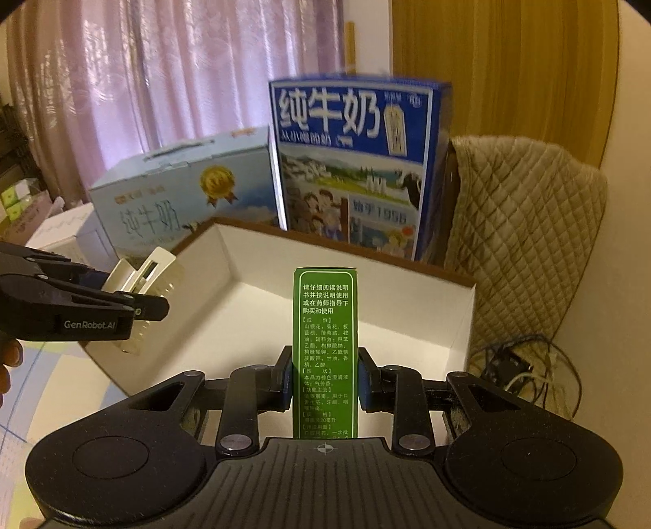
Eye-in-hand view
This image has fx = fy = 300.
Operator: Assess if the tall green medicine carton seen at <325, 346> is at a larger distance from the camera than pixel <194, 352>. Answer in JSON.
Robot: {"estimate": false}
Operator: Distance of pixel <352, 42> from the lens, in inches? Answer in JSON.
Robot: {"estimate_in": 22.8}
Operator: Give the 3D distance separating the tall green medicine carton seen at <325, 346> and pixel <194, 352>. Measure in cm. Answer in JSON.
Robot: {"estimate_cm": 30.6}
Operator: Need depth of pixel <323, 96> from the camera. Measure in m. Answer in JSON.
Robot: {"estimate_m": 0.318}
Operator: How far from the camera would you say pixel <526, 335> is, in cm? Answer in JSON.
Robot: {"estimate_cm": 65.0}
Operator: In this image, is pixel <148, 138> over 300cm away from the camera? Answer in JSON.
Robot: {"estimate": false}
